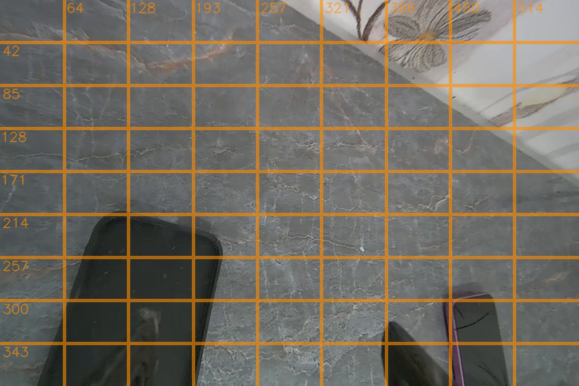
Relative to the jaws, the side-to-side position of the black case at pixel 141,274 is 3 inches to the left.
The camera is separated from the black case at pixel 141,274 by 6 inches.
